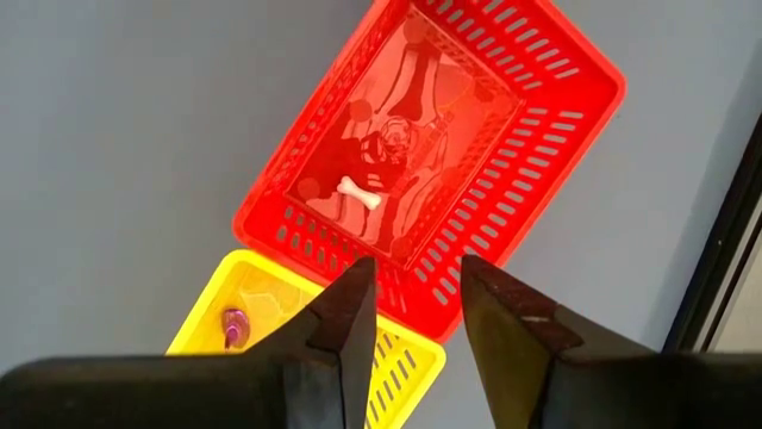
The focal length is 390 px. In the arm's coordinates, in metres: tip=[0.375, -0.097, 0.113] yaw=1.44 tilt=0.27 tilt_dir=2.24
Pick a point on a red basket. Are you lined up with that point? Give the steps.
Red basket: pixel (435, 155)
Spot straight below the gripper: (360, 213)
Offset right in the image ≈ 0.043 m
Offset up in the image ≈ 0.032 m
Image right, in the arm's axes = (cos(yaw), sin(yaw)) = (cos(1.44), sin(1.44)) = (0.130, 0.991)
Image up, in the arm's axes = (-sin(yaw), cos(yaw)) = (-0.991, 0.130)
Move = offset right × image right + offset up × image up = 0.043 × (0.130, 0.991) + 0.032 × (-0.991, 0.130) = (-0.026, 0.047) m
New position = tip + move = (0.375, -0.097) + (-0.026, 0.047) = (0.349, -0.050) m
Length of the move = √((-0.026)² + 0.047²) = 0.054 m
Lined up (within 0.02 m)? 0.054 ≥ 0.02, so no
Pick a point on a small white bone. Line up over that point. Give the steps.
Small white bone: pixel (358, 194)
Spot straight below the gripper: (360, 213)
Offset right in the image ≈ -0.001 m
Offset up in the image ≈ 0.011 m
Image right, in the arm's axes = (cos(yaw), sin(yaw)) = (cos(1.44), sin(1.44)) = (0.130, 0.991)
Image up, in the arm's axes = (-sin(yaw), cos(yaw)) = (-0.991, 0.130)
Move = offset right × image right + offset up × image up = -0.001 × (0.130, 0.991) + 0.011 × (-0.991, 0.130) = (-0.011, 0.000) m
New position = tip + move = (0.375, -0.097) + (-0.011, 0.000) = (0.364, -0.097) m
Length of the move = √((-0.011)² + 0.000²) = 0.011 m
Lined up before the move (within 0.02 m)? 0.011 < 0.02, so yes
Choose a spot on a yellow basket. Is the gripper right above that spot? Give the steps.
Yellow basket: pixel (268, 300)
Spot straight below the gripper: (360, 213)
Offset right in the image ≈ -0.053 m
Offset up in the image ≈ -0.049 m
Image right, in the arm's axes = (cos(yaw), sin(yaw)) = (cos(1.44), sin(1.44)) = (0.130, 0.991)
Image up, in the arm's axes = (-sin(yaw), cos(yaw)) = (-0.991, 0.130)
Move = offset right × image right + offset up × image up = -0.053 × (0.130, 0.991) + (-0.049) × (-0.991, 0.130) = (0.042, -0.059) m
New position = tip + move = (0.375, -0.097) + (0.042, -0.059) = (0.417, -0.156) m
Length of the move = √(0.042² + (-0.059)²) = 0.072 m
Lined up (within 0.02 m)? 0.072 ≥ 0.02, so no
